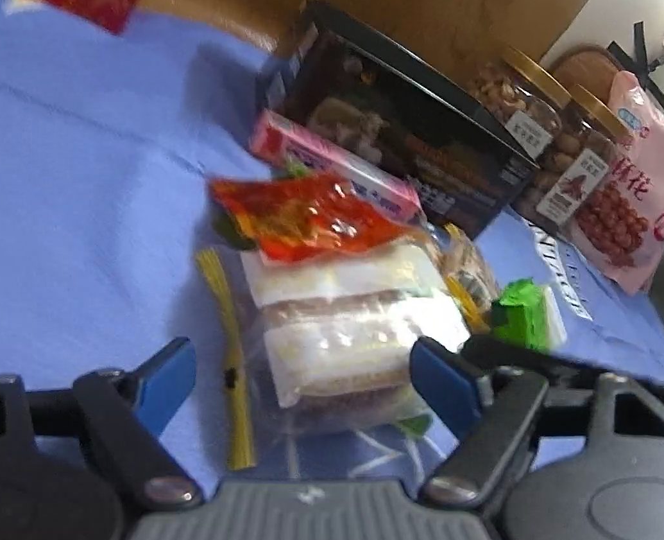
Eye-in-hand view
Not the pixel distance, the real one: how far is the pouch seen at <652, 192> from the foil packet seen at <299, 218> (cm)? My estimate is 54 cm.
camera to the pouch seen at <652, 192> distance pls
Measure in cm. It's 51 cm away.
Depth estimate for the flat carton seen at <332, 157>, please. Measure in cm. 29 cm or so.
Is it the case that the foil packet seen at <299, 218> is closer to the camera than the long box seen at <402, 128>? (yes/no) Yes
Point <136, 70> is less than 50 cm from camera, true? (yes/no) Yes
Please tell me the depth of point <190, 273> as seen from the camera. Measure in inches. 7 in from the camera.
